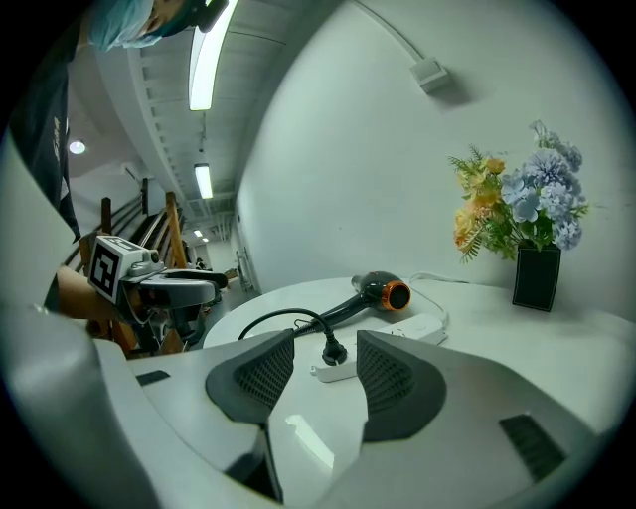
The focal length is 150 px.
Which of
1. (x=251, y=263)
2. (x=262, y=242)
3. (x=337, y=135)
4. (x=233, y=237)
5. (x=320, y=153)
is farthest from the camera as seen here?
(x=233, y=237)

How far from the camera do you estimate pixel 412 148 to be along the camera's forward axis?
358 mm

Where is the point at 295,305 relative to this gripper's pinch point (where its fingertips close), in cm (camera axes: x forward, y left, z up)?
(38.8, 7.7, -11.9)

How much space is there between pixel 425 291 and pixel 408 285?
6.6 cm

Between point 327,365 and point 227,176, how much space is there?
151.32 inches

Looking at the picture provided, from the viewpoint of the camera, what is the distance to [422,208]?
0.392 m

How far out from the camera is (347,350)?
20.4 cm

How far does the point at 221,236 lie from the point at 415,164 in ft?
16.234

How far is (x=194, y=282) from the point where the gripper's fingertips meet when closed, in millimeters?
154

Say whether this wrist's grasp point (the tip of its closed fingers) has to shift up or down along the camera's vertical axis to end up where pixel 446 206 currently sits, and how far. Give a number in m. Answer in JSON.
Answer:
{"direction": "up", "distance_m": 0.189}

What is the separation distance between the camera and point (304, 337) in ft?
1.000

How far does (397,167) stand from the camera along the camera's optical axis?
0.417 metres

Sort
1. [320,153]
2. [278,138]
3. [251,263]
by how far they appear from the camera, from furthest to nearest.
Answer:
[251,263] > [278,138] > [320,153]

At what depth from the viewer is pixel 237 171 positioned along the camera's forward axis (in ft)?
8.787

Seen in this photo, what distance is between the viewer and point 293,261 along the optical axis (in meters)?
1.260

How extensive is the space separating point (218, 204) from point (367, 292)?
457.8cm

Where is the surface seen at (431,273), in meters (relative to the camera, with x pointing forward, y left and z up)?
(0.406, -0.349, -0.058)

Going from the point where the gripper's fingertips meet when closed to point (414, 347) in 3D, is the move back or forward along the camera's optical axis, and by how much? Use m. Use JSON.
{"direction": "back", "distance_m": 0.040}

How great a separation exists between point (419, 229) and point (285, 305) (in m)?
0.514

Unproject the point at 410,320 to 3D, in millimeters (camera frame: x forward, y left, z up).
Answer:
(227, -158, -114)

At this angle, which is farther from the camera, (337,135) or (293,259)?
(293,259)

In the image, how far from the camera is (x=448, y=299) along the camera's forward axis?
11.32 inches

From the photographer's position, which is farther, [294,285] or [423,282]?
[294,285]

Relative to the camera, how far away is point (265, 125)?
1174 mm

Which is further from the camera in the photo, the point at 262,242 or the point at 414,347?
the point at 262,242

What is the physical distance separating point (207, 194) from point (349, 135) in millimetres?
3357

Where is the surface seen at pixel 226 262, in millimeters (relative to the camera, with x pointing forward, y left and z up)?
(4069, 2821, -230)
